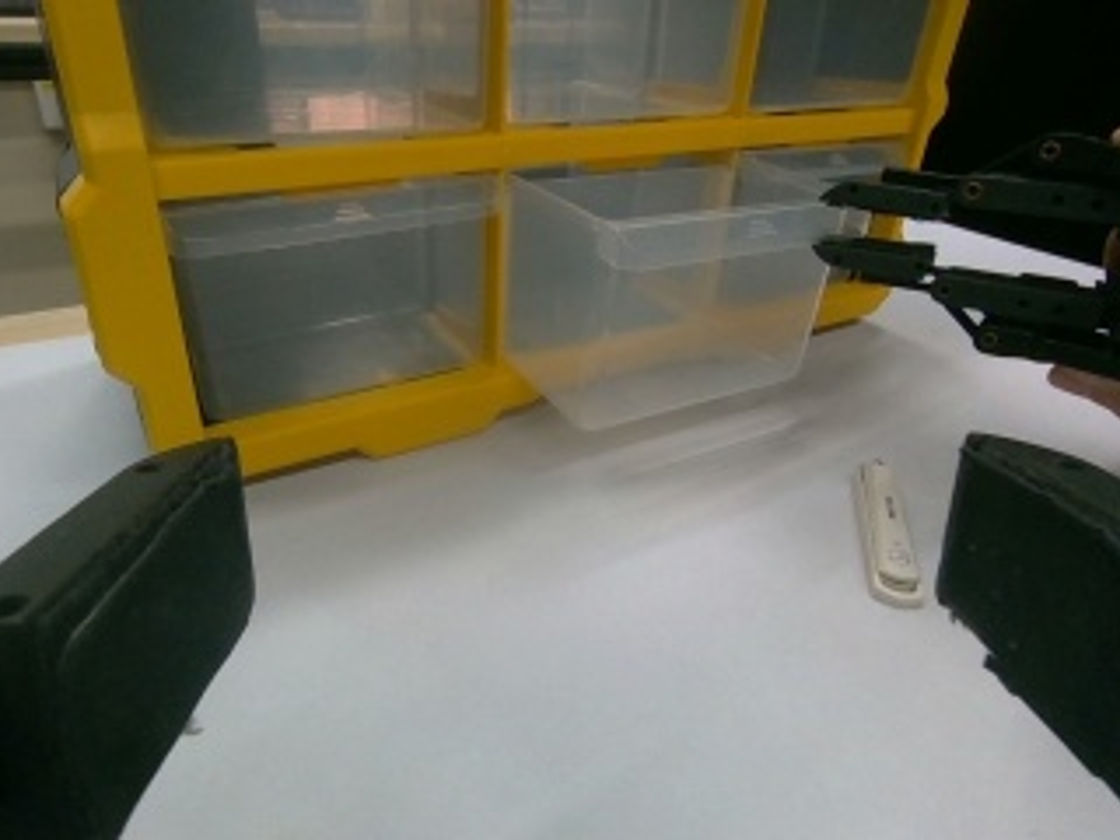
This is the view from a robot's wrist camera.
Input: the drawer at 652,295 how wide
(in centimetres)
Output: Roughly 12.2 cm.
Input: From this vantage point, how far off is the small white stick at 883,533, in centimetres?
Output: Maybe 26.3 cm.
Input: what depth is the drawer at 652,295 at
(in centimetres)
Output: About 26.3 cm from the camera.
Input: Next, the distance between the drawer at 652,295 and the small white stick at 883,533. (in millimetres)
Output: Just about 115 mm.
